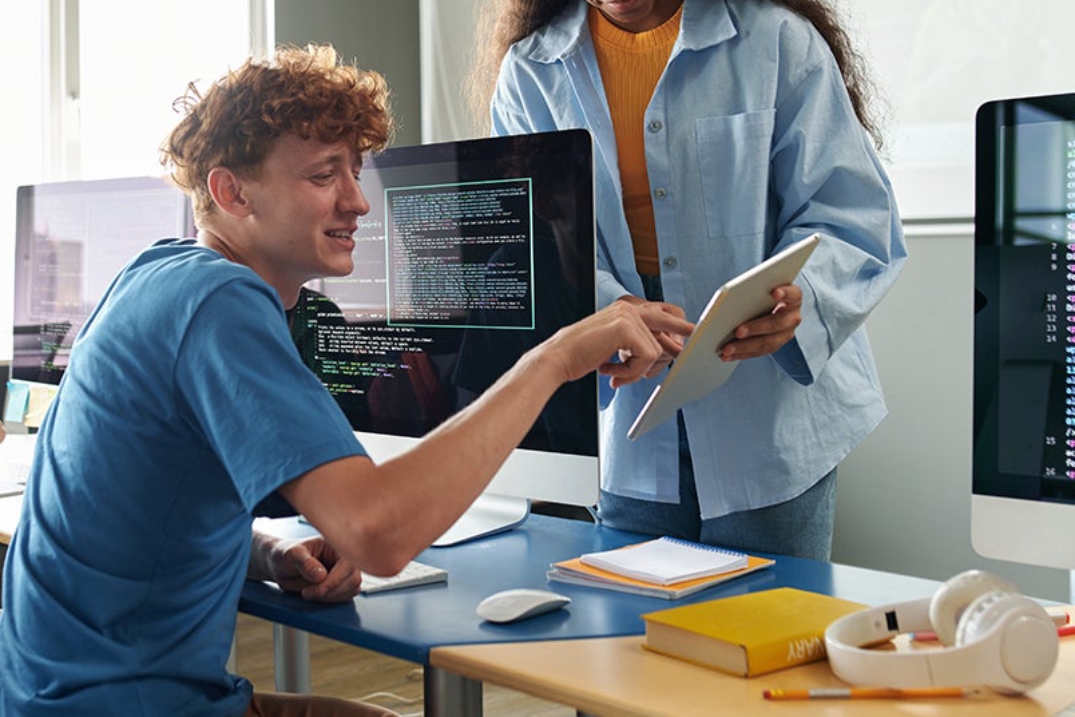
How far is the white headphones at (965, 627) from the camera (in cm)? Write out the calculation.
Edge pixels: (824, 632), (1060, 641)
Real span ≈ 20.4 cm
Apparent span = sqrt((1060 - 824)^2 + (641 - 632)^2) = 236 px
Focal length ≈ 1310 px
Distance = focal length * real span / apparent span = 1310 * 20.4 / 236 = 113.2 cm
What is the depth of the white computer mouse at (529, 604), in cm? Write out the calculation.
Edge pixels: (477, 616), (567, 596)
Real span ≈ 10.1 cm
Apparent span = sqrt((567 - 477)^2 + (616 - 596)^2) = 92 px
Distance = focal length * real span / apparent span = 1310 * 10.1 / 92 = 143.8 cm
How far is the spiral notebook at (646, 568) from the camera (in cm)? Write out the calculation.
Edge pixels: (548, 576), (773, 561)
Real span ≈ 27.2 cm
Apparent span = sqrt((773 - 548)^2 + (576 - 561)^2) = 225 px
Distance = focal length * real span / apparent span = 1310 * 27.2 / 225 = 158.4 cm
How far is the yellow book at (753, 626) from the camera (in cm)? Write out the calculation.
Edge pixels: (645, 647), (863, 607)
Real span ≈ 21.3 cm
Apparent span = sqrt((863 - 645)^2 + (647 - 607)^2) = 222 px
Distance = focal length * real span / apparent span = 1310 * 21.3 / 222 = 125.7 cm
